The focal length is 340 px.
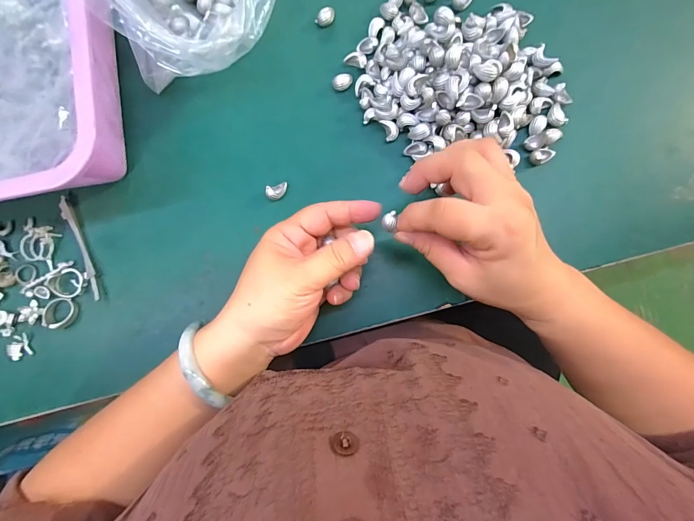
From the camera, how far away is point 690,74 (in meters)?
0.286

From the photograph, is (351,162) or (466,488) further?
(351,162)

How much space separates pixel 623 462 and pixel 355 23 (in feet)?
1.227

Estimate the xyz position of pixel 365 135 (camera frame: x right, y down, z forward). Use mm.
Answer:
(16, -112, 303)

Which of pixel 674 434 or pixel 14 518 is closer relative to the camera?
pixel 14 518

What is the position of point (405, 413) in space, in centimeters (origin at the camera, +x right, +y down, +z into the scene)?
(3.0, 7.9, 17.5)

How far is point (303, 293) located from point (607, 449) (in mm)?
169

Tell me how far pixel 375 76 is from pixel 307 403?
0.891 feet

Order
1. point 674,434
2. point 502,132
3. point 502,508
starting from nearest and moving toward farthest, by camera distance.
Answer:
point 502,508 < point 674,434 < point 502,132

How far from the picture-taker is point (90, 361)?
29.7 cm

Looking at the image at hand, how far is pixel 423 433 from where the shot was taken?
165 millimetres

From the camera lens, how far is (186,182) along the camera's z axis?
31.2 cm

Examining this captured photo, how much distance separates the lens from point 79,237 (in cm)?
30.6

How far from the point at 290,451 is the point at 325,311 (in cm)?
14.0

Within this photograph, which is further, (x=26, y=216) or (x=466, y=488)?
(x=26, y=216)

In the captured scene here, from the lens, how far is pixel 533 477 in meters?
0.143

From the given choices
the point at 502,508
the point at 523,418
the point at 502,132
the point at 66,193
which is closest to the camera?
the point at 502,508

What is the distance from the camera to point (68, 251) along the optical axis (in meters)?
0.307

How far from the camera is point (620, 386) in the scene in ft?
0.738

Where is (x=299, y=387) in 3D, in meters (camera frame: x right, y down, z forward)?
(-0.029, 0.076, 0.201)

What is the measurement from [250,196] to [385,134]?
13.5cm

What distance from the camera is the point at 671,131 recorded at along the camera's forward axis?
0.285m

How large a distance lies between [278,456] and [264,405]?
0.126 ft
